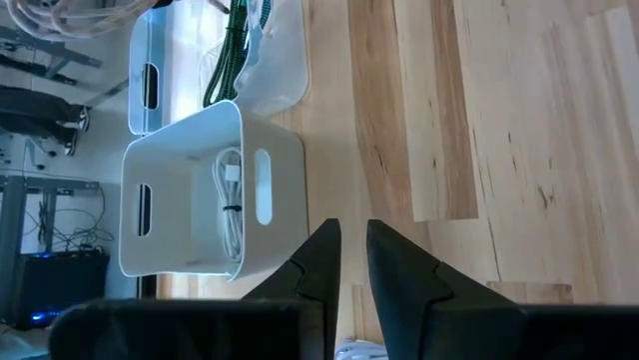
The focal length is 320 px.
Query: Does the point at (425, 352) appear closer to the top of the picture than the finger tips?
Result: No.
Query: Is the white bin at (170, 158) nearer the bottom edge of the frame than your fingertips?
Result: No.
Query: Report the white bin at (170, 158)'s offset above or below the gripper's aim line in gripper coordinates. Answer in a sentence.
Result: The gripper's vertical error to the white bin at (170, 158), expressed in its own frame, is 0.05 meters down.
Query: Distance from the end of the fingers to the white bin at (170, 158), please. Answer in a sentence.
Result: The gap between the jaw tips and the white bin at (170, 158) is about 0.33 meters.
